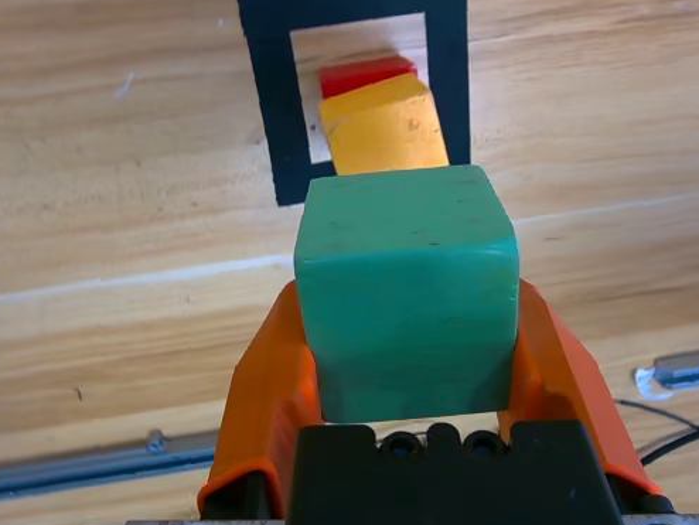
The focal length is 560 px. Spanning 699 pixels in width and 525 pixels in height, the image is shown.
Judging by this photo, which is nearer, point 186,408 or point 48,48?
point 48,48

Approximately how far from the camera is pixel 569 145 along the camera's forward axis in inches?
11.31

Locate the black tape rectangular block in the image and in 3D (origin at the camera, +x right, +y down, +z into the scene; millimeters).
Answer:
[266, 91], at (-39, -81, 264)

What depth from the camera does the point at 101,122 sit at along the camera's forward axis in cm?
26.5

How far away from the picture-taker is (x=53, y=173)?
274 mm

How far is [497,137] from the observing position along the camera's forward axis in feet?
0.928

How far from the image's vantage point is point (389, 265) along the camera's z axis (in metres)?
0.103

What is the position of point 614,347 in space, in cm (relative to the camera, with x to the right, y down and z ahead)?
(17.0, 5.5, 34.9)

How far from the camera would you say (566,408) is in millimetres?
96

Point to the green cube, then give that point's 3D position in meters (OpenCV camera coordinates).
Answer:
(408, 289), at (0.011, 0.005, 0.106)

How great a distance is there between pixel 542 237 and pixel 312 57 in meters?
0.159

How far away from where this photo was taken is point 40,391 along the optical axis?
0.330 meters

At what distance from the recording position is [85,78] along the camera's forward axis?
256mm

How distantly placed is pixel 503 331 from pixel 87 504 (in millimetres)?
362

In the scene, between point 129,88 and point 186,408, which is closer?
point 129,88

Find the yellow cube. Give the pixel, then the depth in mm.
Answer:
(386, 133), 198 mm

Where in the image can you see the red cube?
(365, 75)

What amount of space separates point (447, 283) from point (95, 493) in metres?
0.353

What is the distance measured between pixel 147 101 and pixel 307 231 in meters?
0.187

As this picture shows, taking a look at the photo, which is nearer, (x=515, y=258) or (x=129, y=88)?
(x=515, y=258)

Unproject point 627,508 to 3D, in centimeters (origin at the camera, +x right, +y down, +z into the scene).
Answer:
(4.3, 3.8, 8.3)
